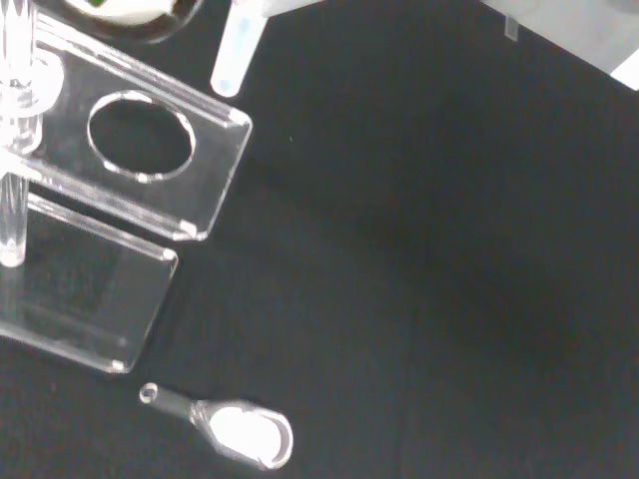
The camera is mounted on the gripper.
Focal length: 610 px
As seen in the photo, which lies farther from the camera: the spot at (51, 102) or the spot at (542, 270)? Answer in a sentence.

For the spot at (51, 102) versus the spot at (542, 270), the deeper object is the spot at (542, 270).

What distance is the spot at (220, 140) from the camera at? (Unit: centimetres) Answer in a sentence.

Relative to the camera, the spot at (220, 140) sits at a depth of 52.0 centimetres.

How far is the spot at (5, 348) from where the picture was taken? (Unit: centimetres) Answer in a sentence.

Along the camera's viewing axis, the spot at (5, 348) is 38.4 centimetres out.

